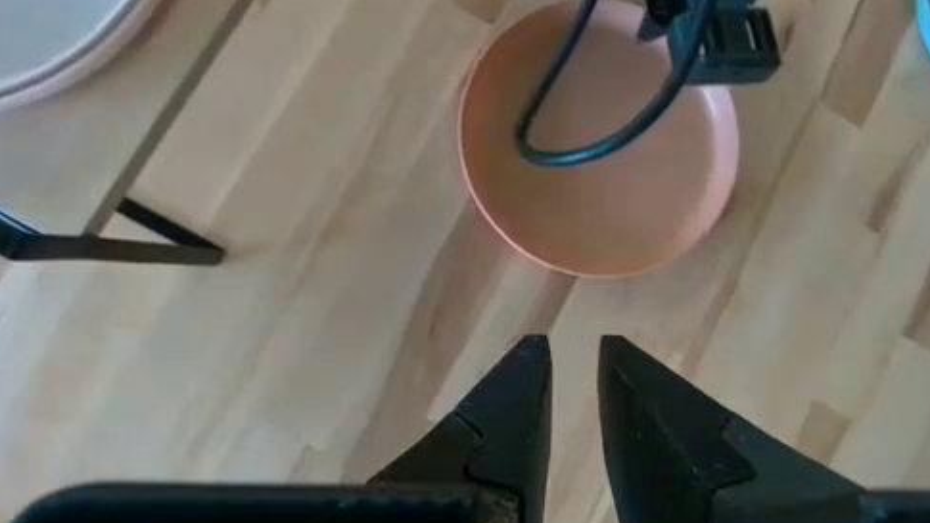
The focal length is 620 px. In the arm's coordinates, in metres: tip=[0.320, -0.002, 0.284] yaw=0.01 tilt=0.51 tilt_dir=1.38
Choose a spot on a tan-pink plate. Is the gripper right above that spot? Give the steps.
Tan-pink plate: pixel (603, 219)
Where the gripper would land: (492, 353)
Offset right in the image ≈ 0.074 m
Offset up in the image ≈ 0.089 m
Image right, in the arm's axes = (cos(yaw), sin(yaw)) = (cos(0.01), sin(0.01)) = (1.000, 0.010)
Image up, in the arm's axes = (-sin(yaw), cos(yaw)) = (-0.010, 1.000)
Move = offset right × image right + offset up × image up = 0.074 × (1.000, 0.010) + 0.089 × (-0.010, 1.000) = (0.073, 0.090) m
New position = tip + move = (0.320, -0.002) + (0.073, 0.090) = (0.393, 0.088) m
Distance to move = √(0.073² + 0.090²) = 0.116 m
Lined up (within 0.02 m)? 0.116 ≥ 0.02, so no
